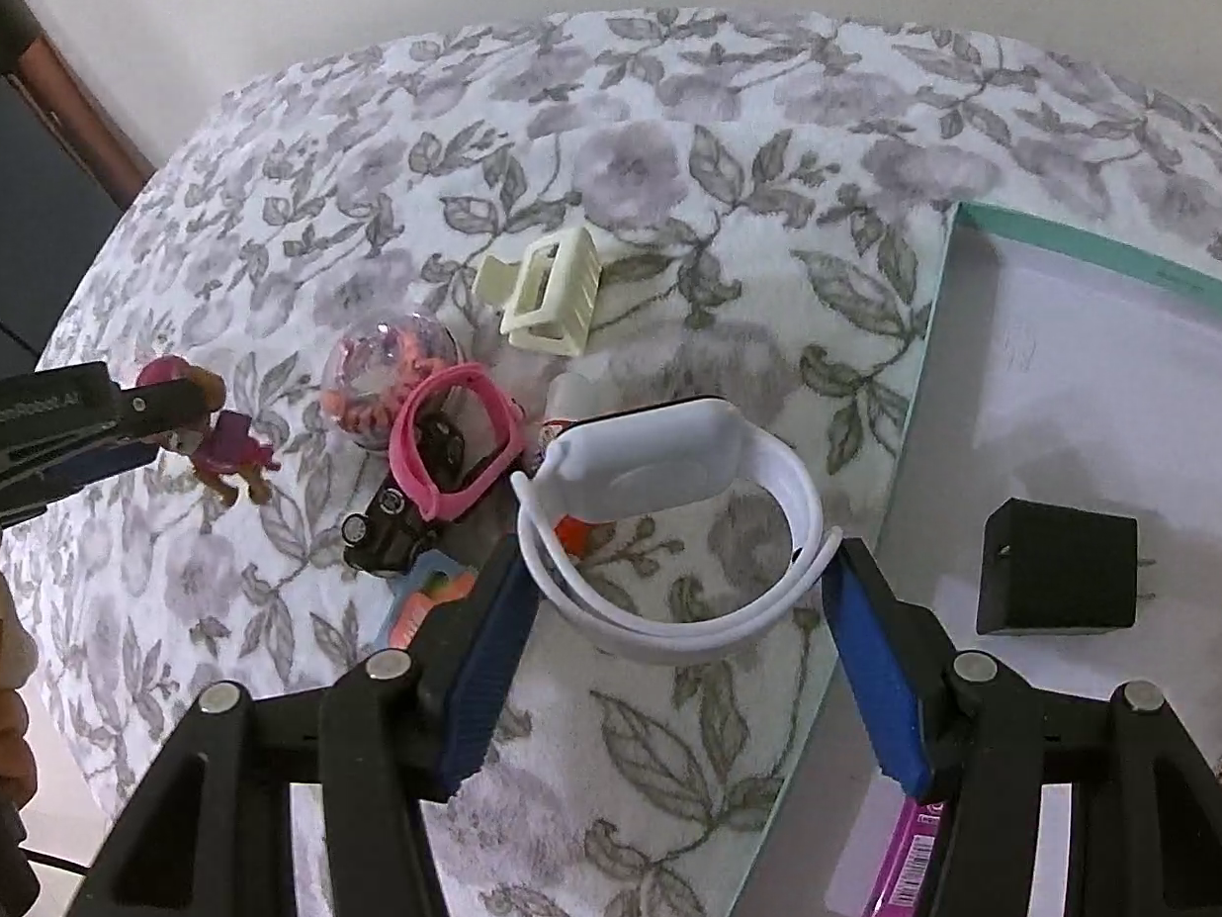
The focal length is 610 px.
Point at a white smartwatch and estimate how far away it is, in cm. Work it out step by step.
Pixel: (654, 457)
Opposite edges: (615, 415), (733, 649)
Size in the image = sqrt((733 - 615)^2 + (649 - 415)^2) = 262 px
Real size ≈ 5.0 cm
Distance from the camera = focal length * real size / size in the image = 610 * 5.0 / 262 = 11.6 cm
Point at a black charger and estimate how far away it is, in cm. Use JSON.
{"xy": [1060, 566], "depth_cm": 15.4}
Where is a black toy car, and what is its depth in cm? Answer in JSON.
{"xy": [388, 531], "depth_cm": 21.0}
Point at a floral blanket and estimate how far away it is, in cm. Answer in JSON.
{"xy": [664, 165], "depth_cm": 30.3}
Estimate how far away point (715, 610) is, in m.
0.203
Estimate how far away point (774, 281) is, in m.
0.262
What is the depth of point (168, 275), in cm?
40.0
